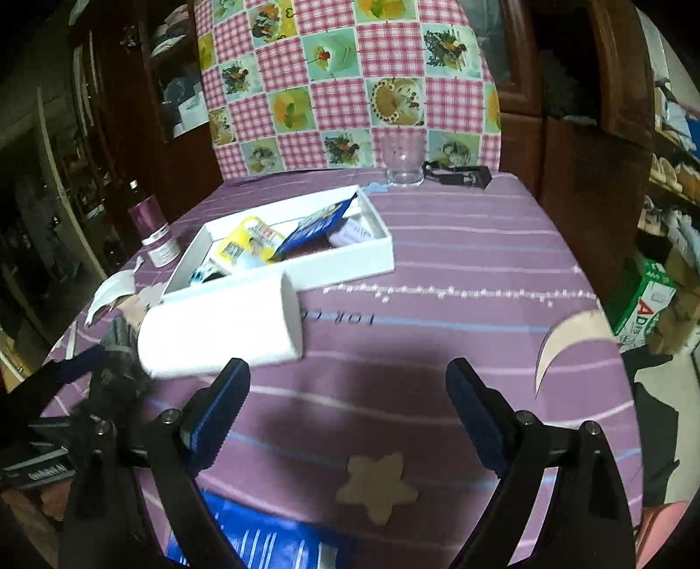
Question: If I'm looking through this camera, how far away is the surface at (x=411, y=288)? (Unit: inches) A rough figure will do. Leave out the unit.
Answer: 10

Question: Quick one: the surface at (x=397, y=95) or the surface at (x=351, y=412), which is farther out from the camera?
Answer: surface at (x=397, y=95)

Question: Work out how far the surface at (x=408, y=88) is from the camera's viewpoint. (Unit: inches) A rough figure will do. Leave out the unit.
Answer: 17

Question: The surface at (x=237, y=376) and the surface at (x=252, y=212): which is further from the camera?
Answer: surface at (x=252, y=212)

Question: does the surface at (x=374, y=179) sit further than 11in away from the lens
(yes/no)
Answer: yes

